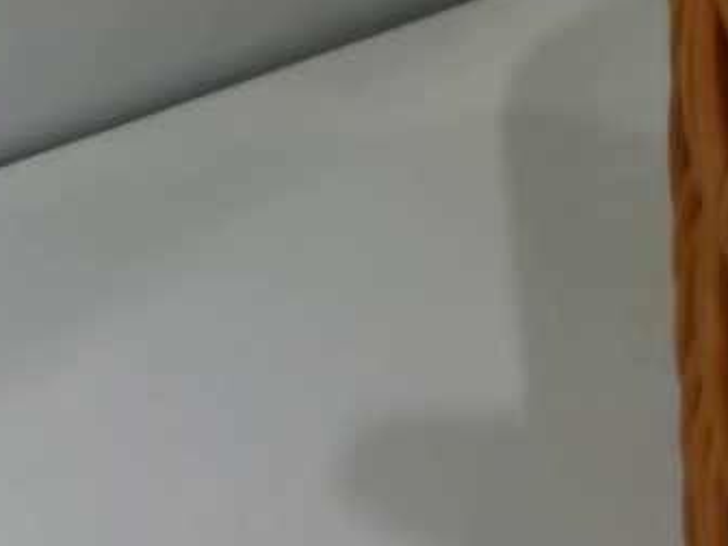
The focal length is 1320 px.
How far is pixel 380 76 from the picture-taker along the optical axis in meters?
0.41

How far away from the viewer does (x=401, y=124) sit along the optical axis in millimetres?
400

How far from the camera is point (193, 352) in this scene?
1.286 ft

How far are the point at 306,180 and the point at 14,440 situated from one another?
0.12m

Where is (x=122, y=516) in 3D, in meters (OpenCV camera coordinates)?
(-0.069, 0.070, 0.384)

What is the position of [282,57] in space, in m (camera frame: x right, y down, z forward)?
(-0.026, -0.070, 0.429)

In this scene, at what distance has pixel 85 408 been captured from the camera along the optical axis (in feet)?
1.29

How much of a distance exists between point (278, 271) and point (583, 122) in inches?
3.97

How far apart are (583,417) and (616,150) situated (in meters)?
0.08

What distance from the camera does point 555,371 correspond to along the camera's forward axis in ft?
1.23

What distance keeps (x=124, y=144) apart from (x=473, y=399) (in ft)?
0.46

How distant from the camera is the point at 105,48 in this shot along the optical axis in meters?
0.42

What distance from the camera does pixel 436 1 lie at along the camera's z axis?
16.88 inches

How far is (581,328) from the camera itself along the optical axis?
14.79 inches

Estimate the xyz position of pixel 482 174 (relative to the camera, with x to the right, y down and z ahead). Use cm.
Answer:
(3.5, -2.9, 39.2)

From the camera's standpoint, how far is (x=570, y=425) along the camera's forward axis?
37.0 cm

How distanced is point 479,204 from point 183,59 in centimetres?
11.5

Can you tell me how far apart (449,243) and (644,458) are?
0.08 m
